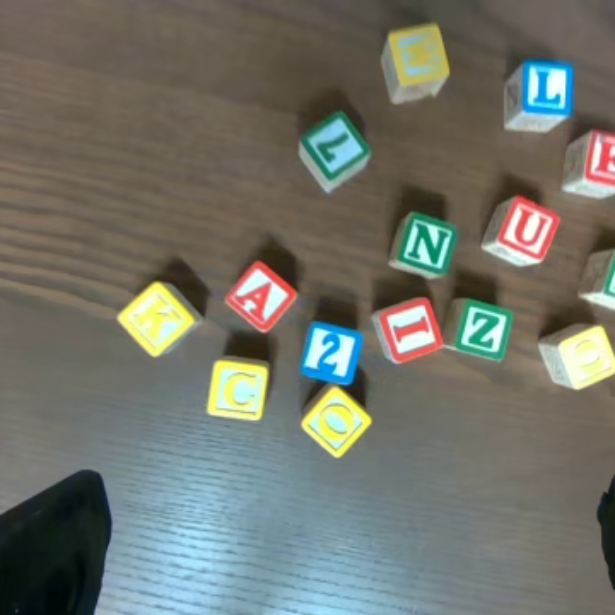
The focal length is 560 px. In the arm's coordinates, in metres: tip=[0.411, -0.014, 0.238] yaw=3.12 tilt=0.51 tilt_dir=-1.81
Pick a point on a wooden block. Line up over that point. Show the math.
Wooden block: pixel (159, 316)
Spot straight below the gripper: (300, 378)
Gap right in the image ≈ -0.078 m
Gap up in the image ≈ 0.036 m
Image right, in the arm's axes = (cos(yaw), sin(yaw)) = (cos(3.12), sin(3.12)) = (-1.000, 0.022)
Image up, in the arm's axes = (-sin(yaw), cos(yaw)) = (-0.022, -1.000)
Move = gap right × image right + gap up × image up = -0.078 × (-1.000, 0.022) + 0.036 × (-0.022, -1.000) = (0.077, -0.038) m
Target = tip + move = (0.411, -0.014) + (0.077, -0.038) = (0.488, -0.052) m
Distance to move = √(0.077² + (-0.038)²) = 0.086 m
Lined up before the move (within 0.02 m)? 0.086 ≥ 0.02, so no
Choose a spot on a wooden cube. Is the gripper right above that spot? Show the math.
Wooden cube: pixel (412, 58)
Spot straight below the gripper: (300, 378)
Gap right in the image ≈ 0.059 m
Gap up in the image ≈ 0.183 m
Image right, in the arm's axes = (cos(yaw), sin(yaw)) = (cos(3.12), sin(3.12)) = (-1.000, 0.022)
Image up, in the arm's axes = (-sin(yaw), cos(yaw)) = (-0.022, -1.000)
Move = gap right × image right + gap up × image up = 0.059 × (-1.000, 0.022) + 0.183 × (-0.022, -1.000) = (-0.063, -0.182) m
Target = tip + move = (0.411, -0.014) + (-0.063, -0.182) = (0.348, -0.196) m
Distance to move = √((-0.063)² + (-0.182)²) = 0.193 m
Lined up (within 0.02 m)? 0.193 ≥ 0.02, so no
